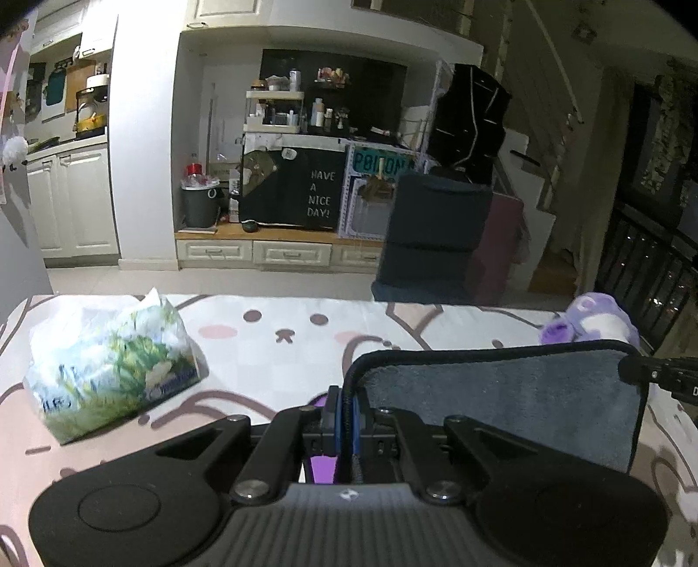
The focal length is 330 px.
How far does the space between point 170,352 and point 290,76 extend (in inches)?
73.06

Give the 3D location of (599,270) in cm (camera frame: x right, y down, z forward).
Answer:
(235.0, -44.1, 235.3)

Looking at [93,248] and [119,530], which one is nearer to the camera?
[119,530]

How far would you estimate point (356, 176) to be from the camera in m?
1.76

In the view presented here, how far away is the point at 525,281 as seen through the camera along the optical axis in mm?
2355

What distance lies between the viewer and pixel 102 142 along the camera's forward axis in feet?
4.34

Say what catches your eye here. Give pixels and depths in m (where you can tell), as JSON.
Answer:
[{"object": "dark chair", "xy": [436, 235], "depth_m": 1.100}, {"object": "towel", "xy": [502, 401]}, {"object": "tissue pack", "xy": [114, 362], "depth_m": 0.230}, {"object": "table", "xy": [284, 349], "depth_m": 0.380}]

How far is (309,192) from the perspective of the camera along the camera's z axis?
1.85 metres

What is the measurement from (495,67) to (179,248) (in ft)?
7.46

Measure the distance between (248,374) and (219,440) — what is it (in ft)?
0.88

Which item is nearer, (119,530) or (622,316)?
(119,530)

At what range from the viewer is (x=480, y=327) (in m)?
0.48

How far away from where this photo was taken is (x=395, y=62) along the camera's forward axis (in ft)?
5.46

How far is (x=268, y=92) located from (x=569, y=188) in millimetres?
2507

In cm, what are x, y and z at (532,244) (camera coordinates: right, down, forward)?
(140.6, -55.7, 214.4)

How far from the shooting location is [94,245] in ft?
5.59

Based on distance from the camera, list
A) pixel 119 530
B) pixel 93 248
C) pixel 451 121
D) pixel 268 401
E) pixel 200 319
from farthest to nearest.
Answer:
pixel 93 248
pixel 451 121
pixel 200 319
pixel 268 401
pixel 119 530

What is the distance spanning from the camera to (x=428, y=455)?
0.242 ft
